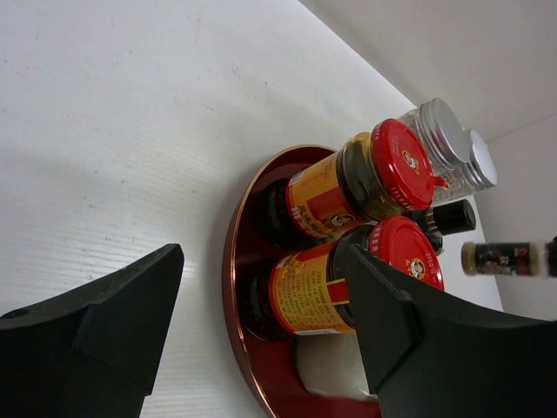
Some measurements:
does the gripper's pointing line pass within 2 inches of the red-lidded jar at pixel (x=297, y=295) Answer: nope
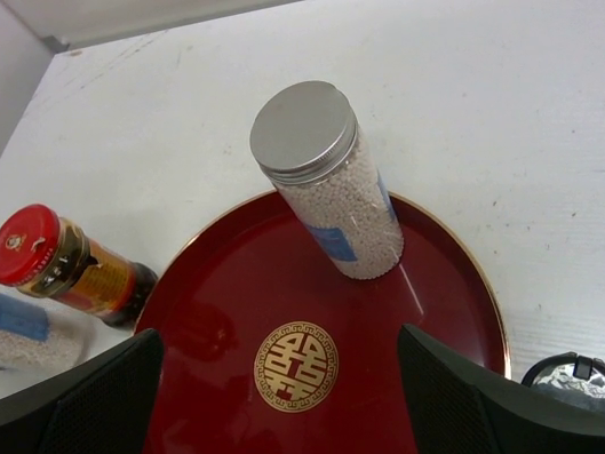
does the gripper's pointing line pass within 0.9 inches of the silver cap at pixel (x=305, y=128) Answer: yep
